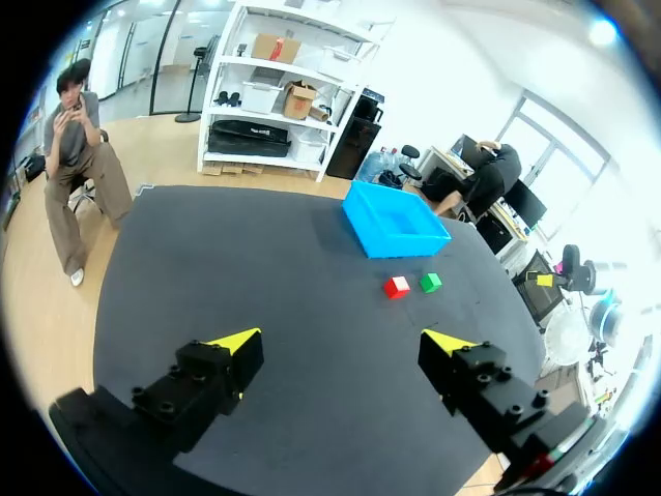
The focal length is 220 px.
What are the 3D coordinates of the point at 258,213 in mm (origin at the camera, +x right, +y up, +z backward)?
(-134, 64, -389)

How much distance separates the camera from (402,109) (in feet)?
6.343

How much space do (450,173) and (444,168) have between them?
0.150m

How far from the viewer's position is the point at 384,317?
1.100ft

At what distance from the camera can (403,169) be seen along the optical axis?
87.41 inches

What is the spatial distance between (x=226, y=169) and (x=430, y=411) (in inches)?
74.72

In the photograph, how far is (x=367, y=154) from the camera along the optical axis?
7.105 ft

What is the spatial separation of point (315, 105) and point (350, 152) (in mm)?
592

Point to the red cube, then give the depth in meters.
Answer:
[396, 287], 0.353 meters

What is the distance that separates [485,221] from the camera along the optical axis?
2092mm

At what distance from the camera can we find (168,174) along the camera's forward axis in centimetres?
134.0

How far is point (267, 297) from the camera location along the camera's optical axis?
11.11 inches

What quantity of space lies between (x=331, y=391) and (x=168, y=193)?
43.3 centimetres

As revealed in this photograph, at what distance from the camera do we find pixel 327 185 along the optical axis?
2008mm

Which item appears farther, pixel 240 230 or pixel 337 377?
pixel 240 230

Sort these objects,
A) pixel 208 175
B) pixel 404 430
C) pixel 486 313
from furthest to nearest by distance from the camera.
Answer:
pixel 208 175, pixel 486 313, pixel 404 430

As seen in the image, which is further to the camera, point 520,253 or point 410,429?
point 520,253

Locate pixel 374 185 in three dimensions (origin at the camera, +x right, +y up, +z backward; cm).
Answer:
(10.0, 14.4, -48.2)
